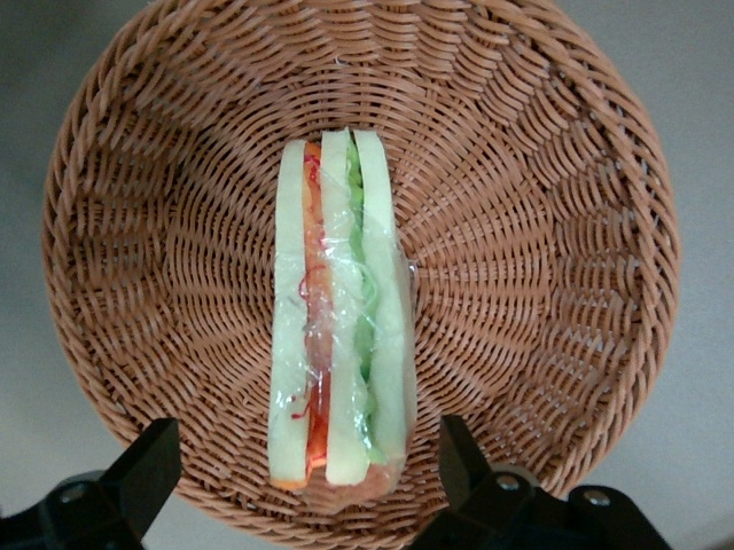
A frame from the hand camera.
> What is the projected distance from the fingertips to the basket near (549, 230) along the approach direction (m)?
0.08
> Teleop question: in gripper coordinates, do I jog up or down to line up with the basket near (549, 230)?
up
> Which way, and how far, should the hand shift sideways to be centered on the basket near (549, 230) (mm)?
105 right
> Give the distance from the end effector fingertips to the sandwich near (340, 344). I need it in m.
0.03
